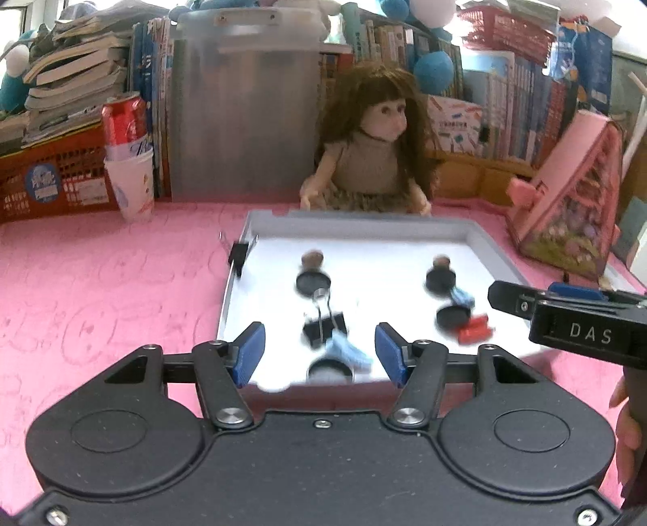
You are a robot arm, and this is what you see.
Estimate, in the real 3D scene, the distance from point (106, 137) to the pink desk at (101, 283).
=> 19.2 cm
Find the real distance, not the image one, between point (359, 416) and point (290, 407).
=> 14.7 cm
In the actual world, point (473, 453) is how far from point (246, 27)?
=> 50.5 cm
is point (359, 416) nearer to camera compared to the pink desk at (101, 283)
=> yep
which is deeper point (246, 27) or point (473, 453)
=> point (246, 27)
